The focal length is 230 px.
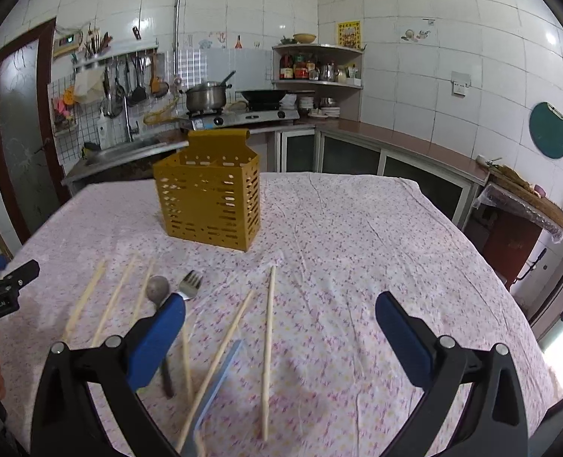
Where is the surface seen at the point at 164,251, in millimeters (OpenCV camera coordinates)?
(-187, 37, 334)

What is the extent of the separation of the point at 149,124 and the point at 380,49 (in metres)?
1.800

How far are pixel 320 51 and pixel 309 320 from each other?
2.000 metres

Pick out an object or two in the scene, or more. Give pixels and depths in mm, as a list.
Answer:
- yellow holder [209,201]: 314 mm
- fork [190,285]: 281 mm

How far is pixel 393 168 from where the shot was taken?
3.606ft

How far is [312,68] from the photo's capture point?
1527 mm

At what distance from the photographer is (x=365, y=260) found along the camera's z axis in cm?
32.7

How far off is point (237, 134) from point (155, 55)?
4.590 feet

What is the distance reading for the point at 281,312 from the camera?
256 mm

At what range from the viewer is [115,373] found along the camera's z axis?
4.6 centimetres

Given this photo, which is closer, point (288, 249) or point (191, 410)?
point (191, 410)

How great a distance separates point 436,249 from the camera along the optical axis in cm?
34.7

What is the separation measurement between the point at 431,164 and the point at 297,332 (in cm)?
103.9

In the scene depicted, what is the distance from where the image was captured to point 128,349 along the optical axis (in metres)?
0.060

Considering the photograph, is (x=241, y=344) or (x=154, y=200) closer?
(x=241, y=344)

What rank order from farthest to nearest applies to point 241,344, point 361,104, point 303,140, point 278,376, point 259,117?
point 361,104 > point 303,140 > point 259,117 > point 241,344 > point 278,376

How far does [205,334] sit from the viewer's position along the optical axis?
225 mm

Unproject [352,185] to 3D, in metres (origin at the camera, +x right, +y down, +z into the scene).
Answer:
(0.180, -0.109, 0.557)
